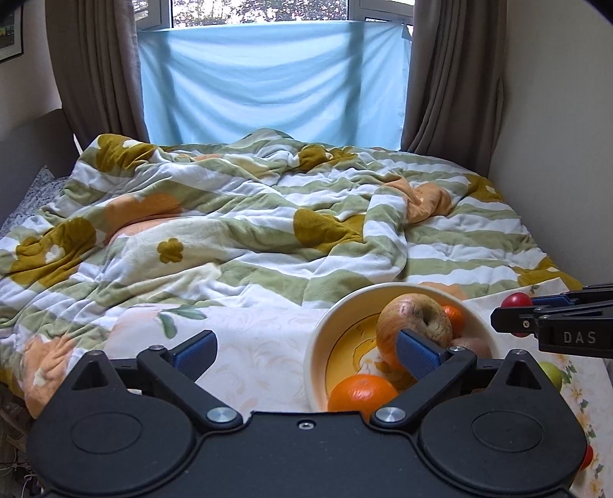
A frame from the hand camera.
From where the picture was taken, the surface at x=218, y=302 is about 526 millimetres away.
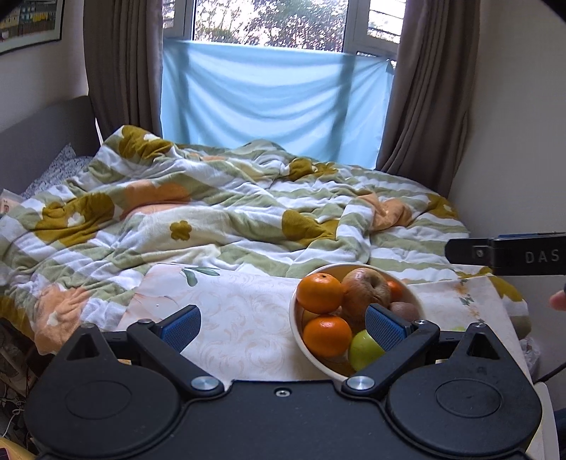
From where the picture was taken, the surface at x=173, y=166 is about 818 millimetres away.
